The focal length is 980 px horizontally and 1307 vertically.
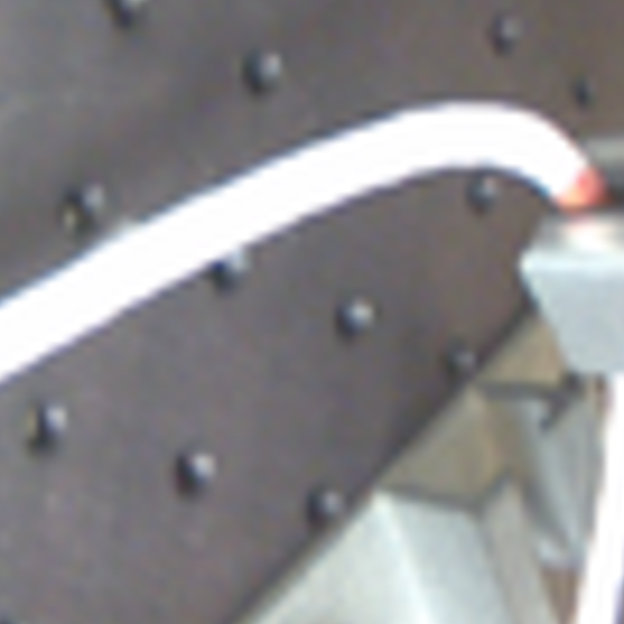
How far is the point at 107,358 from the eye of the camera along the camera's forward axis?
0.14 m

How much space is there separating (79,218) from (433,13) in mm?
72

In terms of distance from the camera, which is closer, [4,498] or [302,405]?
[4,498]

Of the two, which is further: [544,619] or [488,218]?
[488,218]

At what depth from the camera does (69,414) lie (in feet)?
0.45

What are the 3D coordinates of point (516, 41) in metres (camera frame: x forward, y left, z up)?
(0.186, -0.040, 0.040)

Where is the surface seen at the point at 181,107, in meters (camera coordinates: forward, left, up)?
(0.147, 0.020, 0.023)

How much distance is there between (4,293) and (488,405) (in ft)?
0.28

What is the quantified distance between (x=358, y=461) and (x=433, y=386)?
19 millimetres

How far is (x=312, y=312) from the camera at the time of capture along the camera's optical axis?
16.0 cm

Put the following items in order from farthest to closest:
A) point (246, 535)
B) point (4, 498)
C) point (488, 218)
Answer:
point (488, 218) → point (246, 535) → point (4, 498)

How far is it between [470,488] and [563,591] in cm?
3.5

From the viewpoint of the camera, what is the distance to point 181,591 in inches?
5.80

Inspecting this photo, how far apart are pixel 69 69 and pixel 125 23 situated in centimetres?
1.3

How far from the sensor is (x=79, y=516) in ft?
0.45

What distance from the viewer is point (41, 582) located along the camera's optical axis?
5.33 inches

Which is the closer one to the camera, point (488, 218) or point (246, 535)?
point (246, 535)

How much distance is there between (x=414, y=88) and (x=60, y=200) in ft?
0.22

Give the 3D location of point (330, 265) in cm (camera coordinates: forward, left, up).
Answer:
(16.2, -0.3, 0.6)

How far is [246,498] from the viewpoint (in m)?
0.15

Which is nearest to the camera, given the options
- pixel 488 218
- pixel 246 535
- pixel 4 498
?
pixel 4 498

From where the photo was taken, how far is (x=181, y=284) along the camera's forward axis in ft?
0.48

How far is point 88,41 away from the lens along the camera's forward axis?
0.456ft
